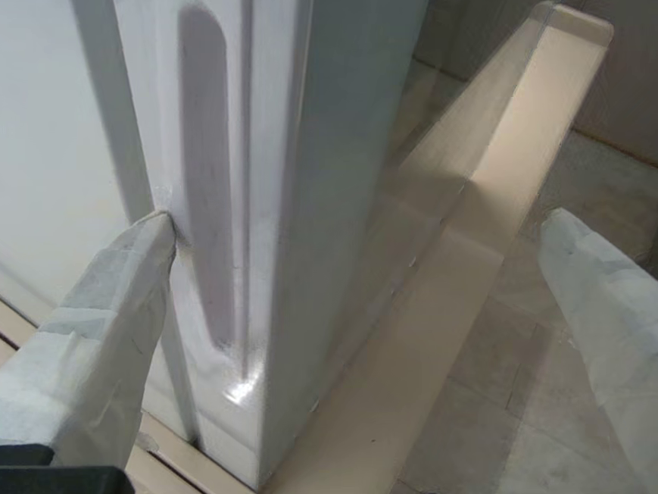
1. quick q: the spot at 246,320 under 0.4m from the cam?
Yep.
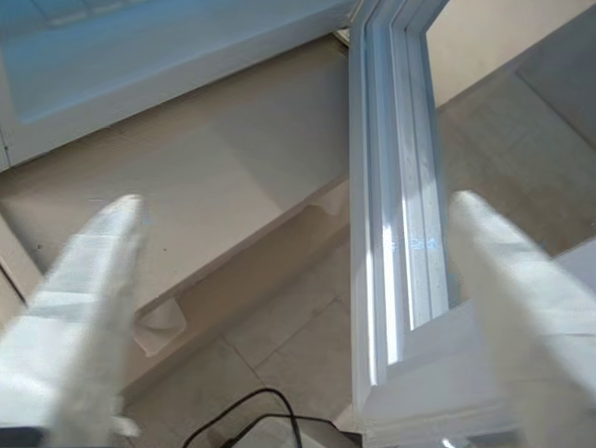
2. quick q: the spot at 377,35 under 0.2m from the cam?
Nope.
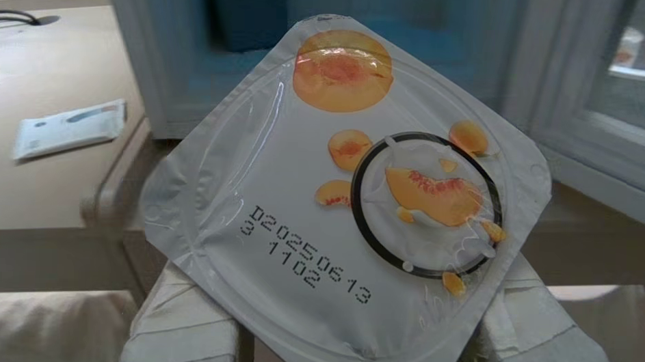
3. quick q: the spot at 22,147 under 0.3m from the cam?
Nope.
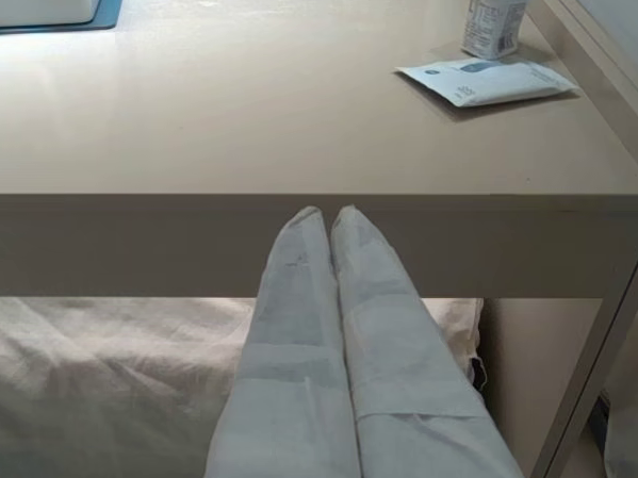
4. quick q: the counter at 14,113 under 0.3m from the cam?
Nope.
